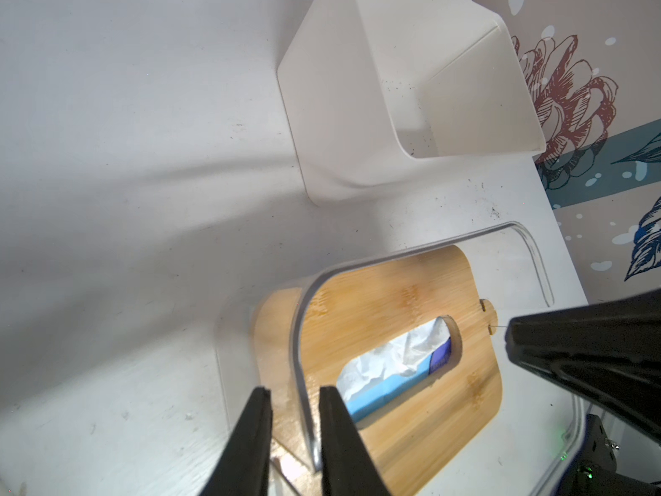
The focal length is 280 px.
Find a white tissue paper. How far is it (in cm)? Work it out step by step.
Position in the image: (396, 357)
Edges: (385, 344), (401, 376)
Size in pixels = √((401 - 385)² + (376 - 344)²) = 36 px
Actual size ≈ 2.0 cm
Depth = focal length × actual size / size in pixels = 280 × 2.0 / 36 = 15.6 cm
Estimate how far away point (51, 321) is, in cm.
13.9
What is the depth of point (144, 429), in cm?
14.9
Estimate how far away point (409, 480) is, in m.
0.14
